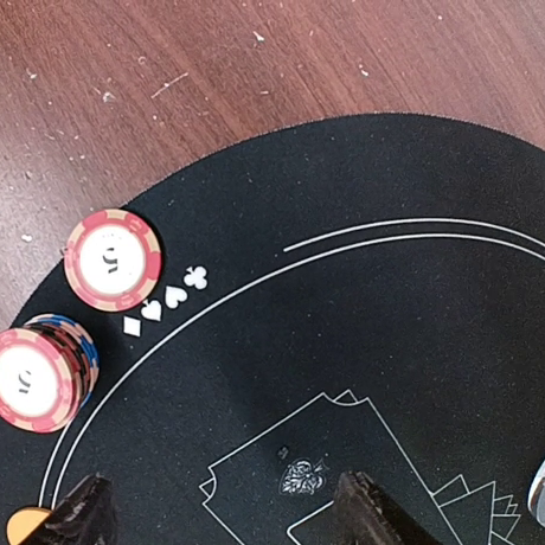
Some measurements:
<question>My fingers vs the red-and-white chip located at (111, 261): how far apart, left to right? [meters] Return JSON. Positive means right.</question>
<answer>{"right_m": -0.04}</answer>
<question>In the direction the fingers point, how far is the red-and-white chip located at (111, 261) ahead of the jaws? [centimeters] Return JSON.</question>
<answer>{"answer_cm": 8}</answer>
